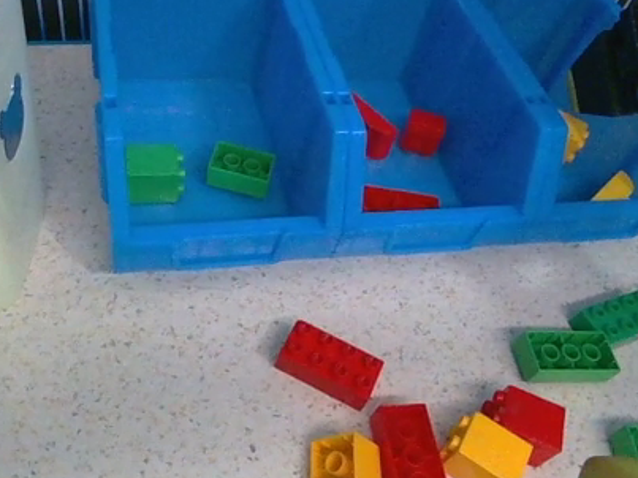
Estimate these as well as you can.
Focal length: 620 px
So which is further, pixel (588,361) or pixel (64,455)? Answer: Pixel (588,361)
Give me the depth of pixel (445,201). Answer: 537 mm
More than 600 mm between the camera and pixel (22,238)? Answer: No
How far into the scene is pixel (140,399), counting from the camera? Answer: 371 mm
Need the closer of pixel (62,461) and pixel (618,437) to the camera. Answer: Pixel (62,461)
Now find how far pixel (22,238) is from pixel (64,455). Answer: 139 mm
